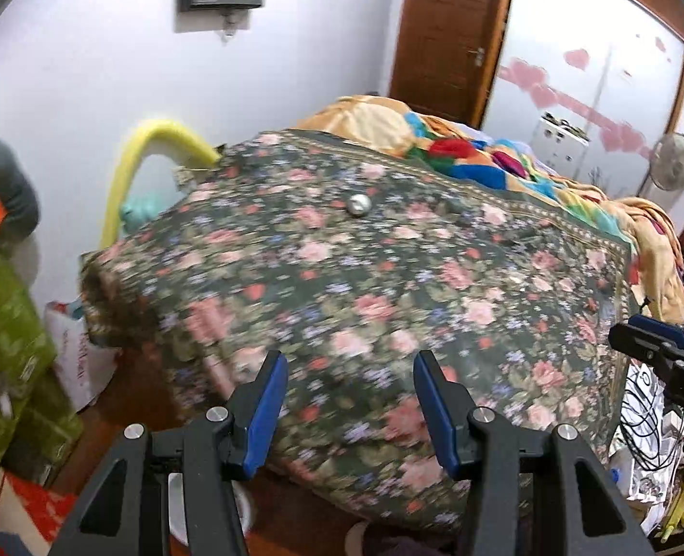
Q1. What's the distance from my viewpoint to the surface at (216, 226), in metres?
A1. 0.449 metres

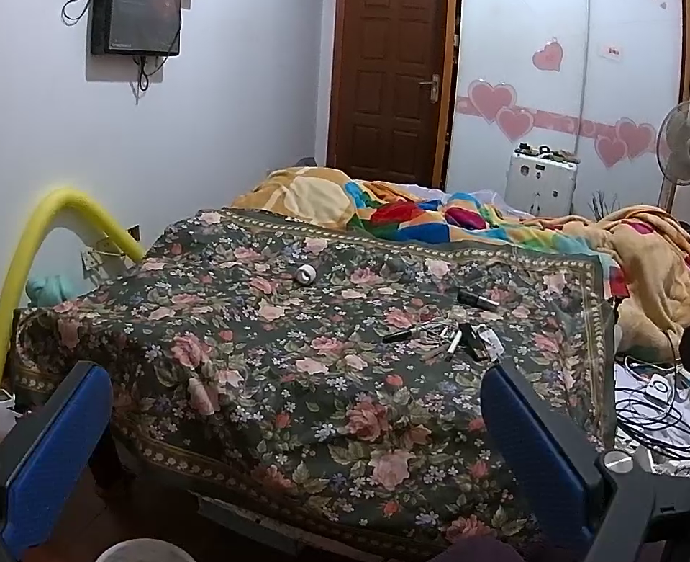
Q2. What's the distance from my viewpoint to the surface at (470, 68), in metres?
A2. 2.217 metres

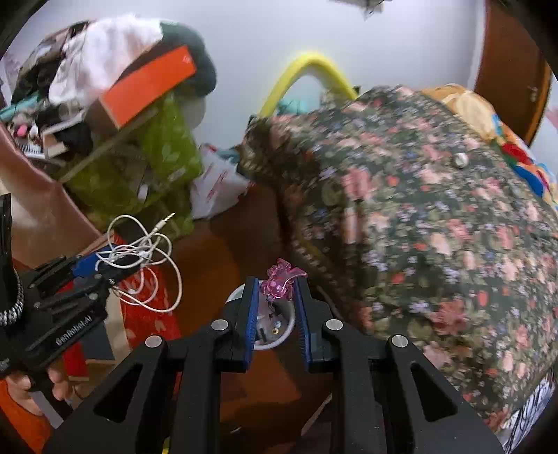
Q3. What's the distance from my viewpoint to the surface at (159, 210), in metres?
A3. 0.728 metres

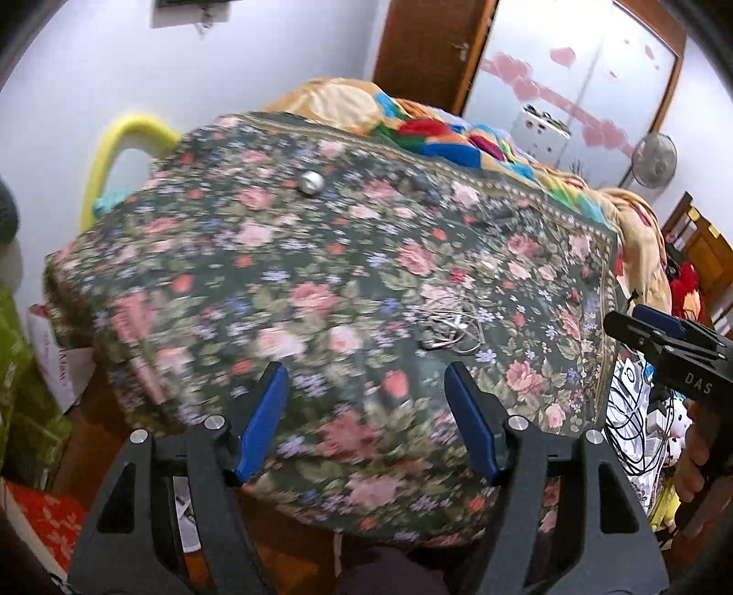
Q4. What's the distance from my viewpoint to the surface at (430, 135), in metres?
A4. 0.583 metres

